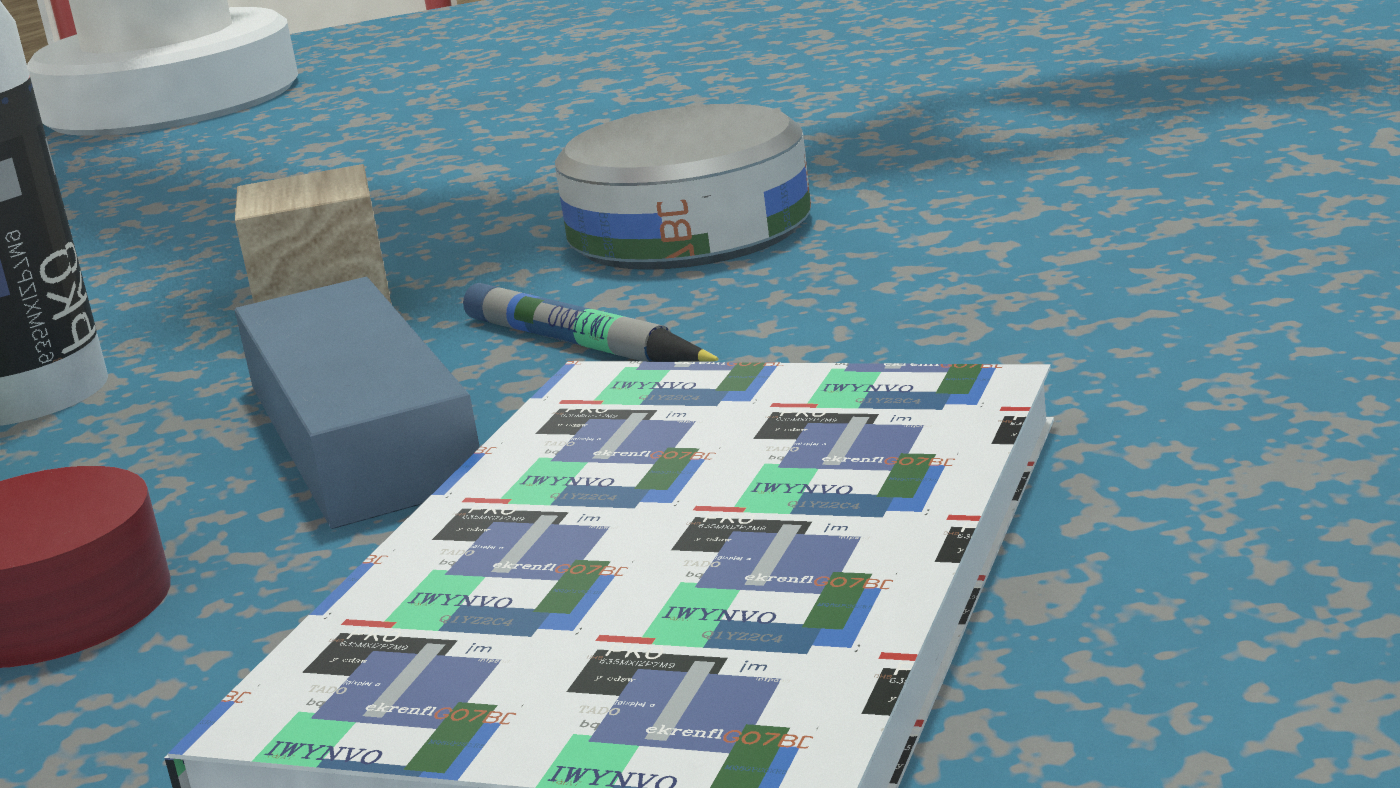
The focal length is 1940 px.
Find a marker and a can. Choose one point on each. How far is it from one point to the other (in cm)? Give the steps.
Marker: at (580, 325), depth ≈ 57.1 cm
Can: at (683, 186), depth ≈ 62.2 cm
Offset across the image ≈ 5.5 cm
Depth offset = 62.2 − 57.1 = 5.1 cm
Distance = √(offset across the image² + depth offset²) = √(5.5² + 5.1²) = 7.5 cm
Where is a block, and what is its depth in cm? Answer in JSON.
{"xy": [356, 399], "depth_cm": 48.9}
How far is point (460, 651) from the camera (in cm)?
38.3
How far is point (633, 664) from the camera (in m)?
0.369
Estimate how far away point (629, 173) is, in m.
0.626
